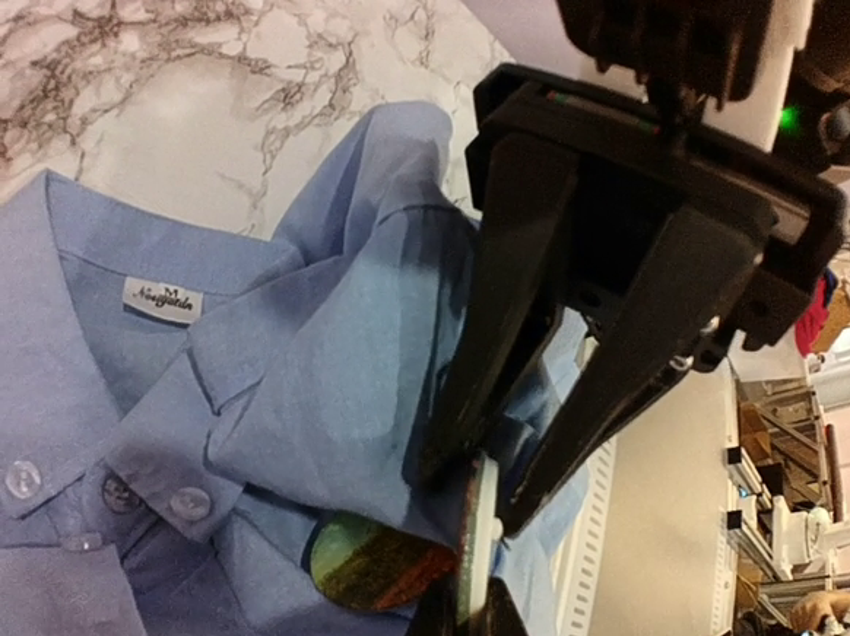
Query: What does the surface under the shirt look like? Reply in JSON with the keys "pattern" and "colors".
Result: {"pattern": "marble", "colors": ["white", "brown"]}
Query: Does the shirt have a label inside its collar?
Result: Yes, it does.
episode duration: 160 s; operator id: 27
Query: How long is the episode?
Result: The episode lasts 160 seconds.
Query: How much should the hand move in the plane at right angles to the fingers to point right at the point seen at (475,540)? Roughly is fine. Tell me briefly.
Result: Shift it 0 cm to the right and 2 cm up.
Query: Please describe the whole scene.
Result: A light blue collared shirt with clear buttons is spread out, with a round, colourful item lying on it. A black gripper reaches in from above, its fingers beside a thin, pale-edged disc near the shirt. Cluttered shelves and equipment can be seen blurred in the background on the right.
